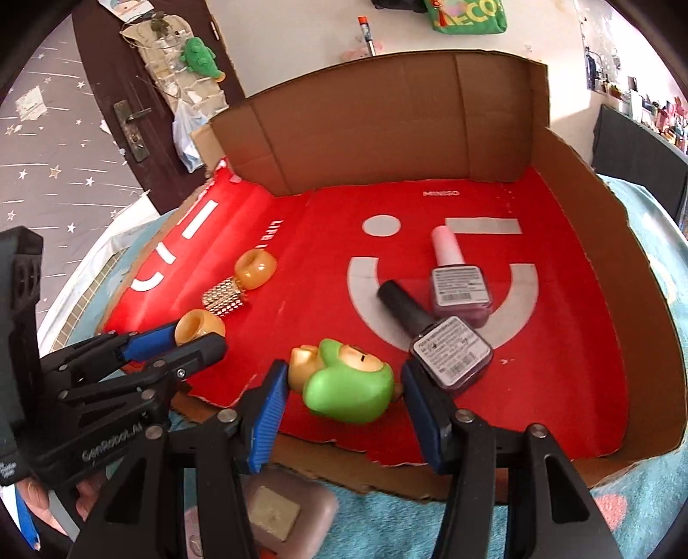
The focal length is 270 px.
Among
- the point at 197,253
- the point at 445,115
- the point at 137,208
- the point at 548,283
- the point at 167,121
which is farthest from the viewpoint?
the point at 167,121

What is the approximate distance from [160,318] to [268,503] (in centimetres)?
18.7

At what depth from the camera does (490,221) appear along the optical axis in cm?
19.3

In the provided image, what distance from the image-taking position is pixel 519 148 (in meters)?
0.182

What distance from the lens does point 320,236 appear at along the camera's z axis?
232 millimetres

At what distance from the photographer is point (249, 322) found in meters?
0.188

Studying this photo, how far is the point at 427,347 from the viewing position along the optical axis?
0.388 feet

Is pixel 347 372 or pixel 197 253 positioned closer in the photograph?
pixel 347 372

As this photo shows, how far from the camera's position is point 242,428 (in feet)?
0.230

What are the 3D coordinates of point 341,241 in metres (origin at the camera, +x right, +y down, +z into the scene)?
(-0.003, -0.049, 0.219)

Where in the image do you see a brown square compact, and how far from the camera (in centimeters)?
(284,509), 9.1 centimeters

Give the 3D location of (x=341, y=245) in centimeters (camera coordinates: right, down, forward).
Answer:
(-0.3, -4.4, 21.6)

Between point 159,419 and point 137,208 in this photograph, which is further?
point 137,208

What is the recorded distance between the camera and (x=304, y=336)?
0.547 feet

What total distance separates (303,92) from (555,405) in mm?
316

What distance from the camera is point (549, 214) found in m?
0.156

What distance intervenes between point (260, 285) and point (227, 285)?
2.9 cm

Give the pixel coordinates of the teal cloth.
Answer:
(637, 515)

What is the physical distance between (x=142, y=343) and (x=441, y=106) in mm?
307
